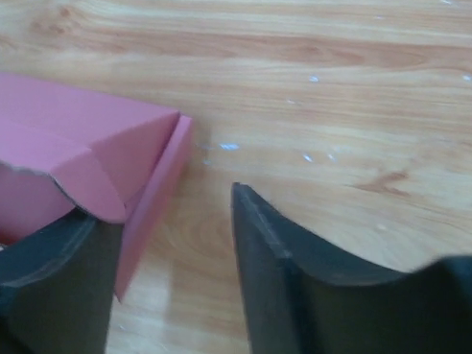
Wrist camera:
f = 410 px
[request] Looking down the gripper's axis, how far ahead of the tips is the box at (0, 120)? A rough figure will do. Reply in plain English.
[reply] 11 mm more.
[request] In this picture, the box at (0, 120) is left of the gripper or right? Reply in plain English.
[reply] That's left.
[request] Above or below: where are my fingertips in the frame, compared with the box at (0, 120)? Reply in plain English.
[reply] In the frame, the fingertips are below the box at (0, 120).
